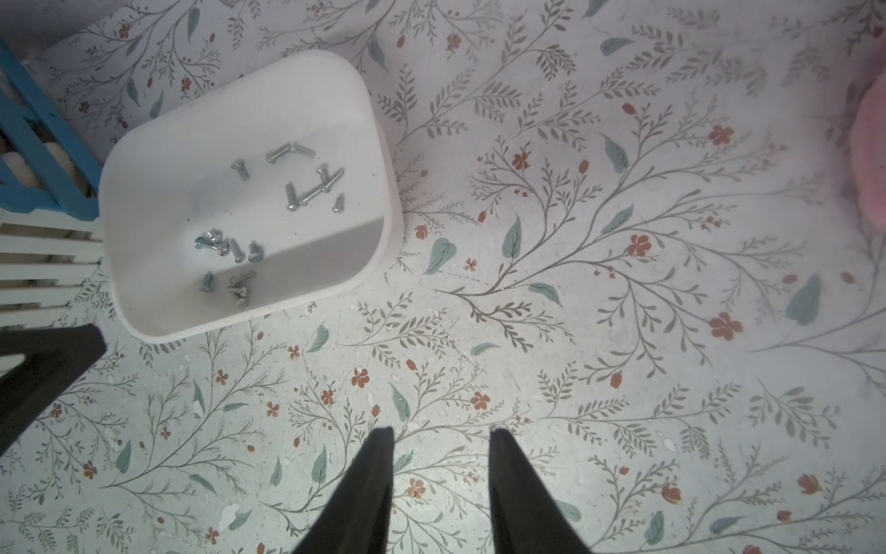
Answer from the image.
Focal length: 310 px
Please say distance from gripper finger tip until the small silver screw at pixel (281, 151). 29cm
